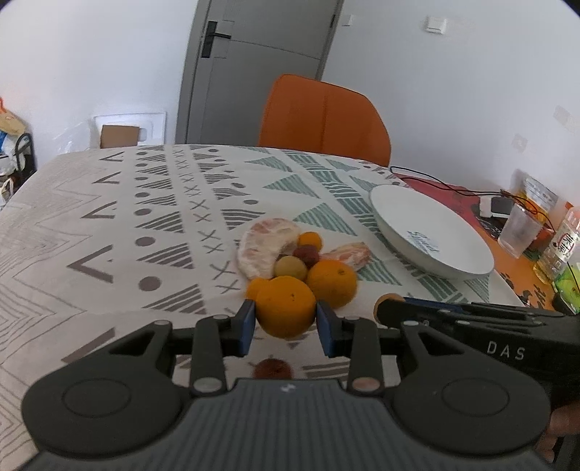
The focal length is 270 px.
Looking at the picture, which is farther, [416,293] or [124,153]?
[124,153]

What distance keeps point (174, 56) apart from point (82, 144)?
705 millimetres

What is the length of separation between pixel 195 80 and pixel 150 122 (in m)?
0.359

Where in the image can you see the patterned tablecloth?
(127,236)

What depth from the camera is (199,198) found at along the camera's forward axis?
0.300 metres

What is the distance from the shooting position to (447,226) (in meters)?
0.381

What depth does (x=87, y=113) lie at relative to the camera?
1.119 m

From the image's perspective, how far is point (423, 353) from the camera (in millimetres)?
70

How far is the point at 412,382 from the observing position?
56mm

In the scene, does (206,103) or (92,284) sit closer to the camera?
(92,284)

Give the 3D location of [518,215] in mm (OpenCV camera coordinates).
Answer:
(497, -58, 419)

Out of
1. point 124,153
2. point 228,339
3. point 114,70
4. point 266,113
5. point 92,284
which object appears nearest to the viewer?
point 228,339

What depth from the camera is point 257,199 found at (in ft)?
1.072

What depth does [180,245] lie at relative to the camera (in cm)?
23.4

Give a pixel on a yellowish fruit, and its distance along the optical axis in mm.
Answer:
(290,267), 222 mm

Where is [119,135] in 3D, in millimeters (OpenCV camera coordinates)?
(-979, -620, 1260)

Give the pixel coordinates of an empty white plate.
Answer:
[430,232]

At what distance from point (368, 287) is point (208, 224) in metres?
0.172

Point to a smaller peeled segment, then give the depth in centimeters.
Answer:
(350, 252), 25.9 centimeters

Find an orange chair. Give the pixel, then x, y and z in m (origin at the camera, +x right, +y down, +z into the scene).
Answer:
(324, 118), at (0.121, -0.398, 0.798)

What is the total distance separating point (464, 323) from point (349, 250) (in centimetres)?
16.6

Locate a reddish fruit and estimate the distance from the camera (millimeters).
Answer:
(273,368), 147 millimeters

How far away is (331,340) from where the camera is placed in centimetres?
10.0
